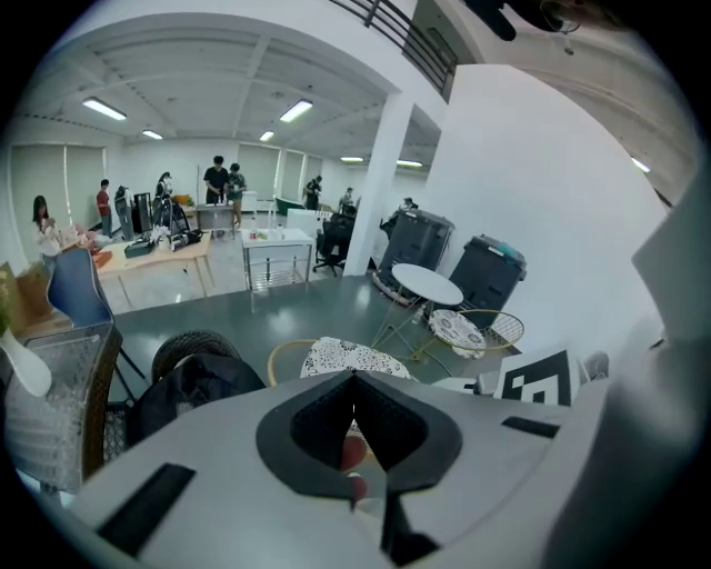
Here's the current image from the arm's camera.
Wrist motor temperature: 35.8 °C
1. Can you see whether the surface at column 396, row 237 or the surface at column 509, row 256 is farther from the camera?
The surface at column 396, row 237 is the more distant one.
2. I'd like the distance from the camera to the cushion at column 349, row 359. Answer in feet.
The cushion at column 349, row 359 sits about 2.2 ft away.
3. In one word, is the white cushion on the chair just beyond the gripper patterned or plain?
Patterned
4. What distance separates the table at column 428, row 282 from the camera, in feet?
Approximately 3.4 ft.
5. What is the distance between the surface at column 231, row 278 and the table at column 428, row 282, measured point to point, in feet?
Approximately 7.3 ft.
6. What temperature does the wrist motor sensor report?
The wrist motor sensor reports 35.8 °C.
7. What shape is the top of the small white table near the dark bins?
Round
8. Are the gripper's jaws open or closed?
The gripper's jaws are open.
